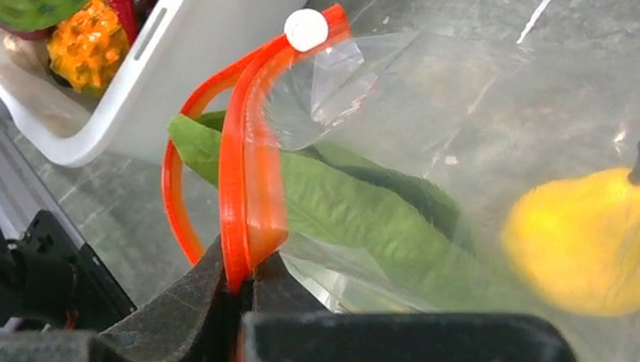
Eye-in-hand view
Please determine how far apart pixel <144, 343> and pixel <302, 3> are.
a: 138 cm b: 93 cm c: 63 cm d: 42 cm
d
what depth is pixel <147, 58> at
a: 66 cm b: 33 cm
b
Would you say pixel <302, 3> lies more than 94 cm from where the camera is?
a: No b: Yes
a
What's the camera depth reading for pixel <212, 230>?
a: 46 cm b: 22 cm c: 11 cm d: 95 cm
a
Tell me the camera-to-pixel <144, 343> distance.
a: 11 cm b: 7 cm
b
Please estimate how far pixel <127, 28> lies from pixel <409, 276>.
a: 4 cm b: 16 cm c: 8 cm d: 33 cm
d
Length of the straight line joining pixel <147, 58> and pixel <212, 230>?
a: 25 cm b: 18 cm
b
